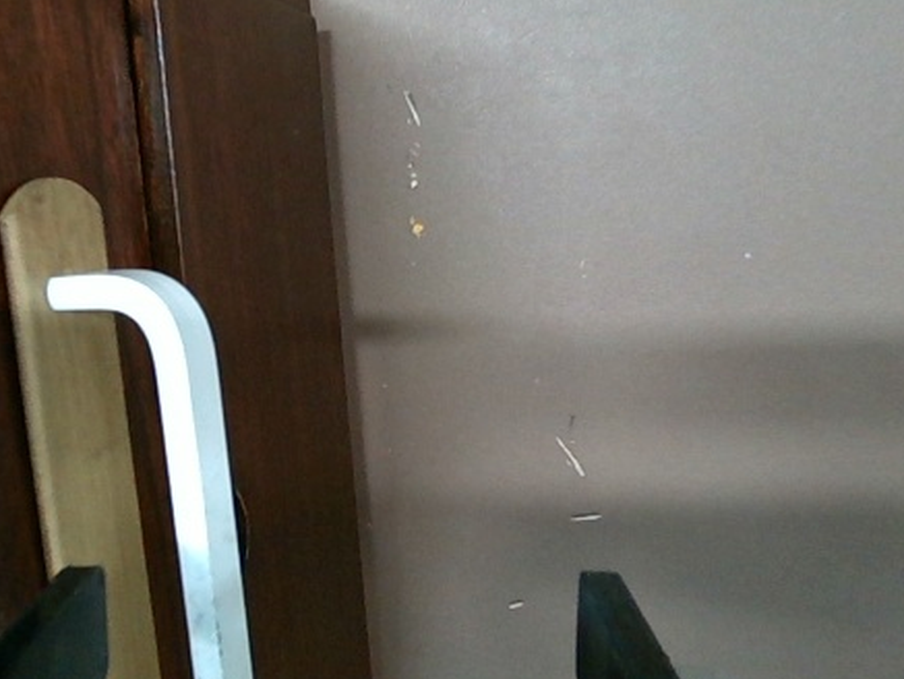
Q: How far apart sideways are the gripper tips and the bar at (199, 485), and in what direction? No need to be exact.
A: left by 0.03 m
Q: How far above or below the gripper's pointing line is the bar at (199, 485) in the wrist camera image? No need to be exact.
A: up by 0.02 m
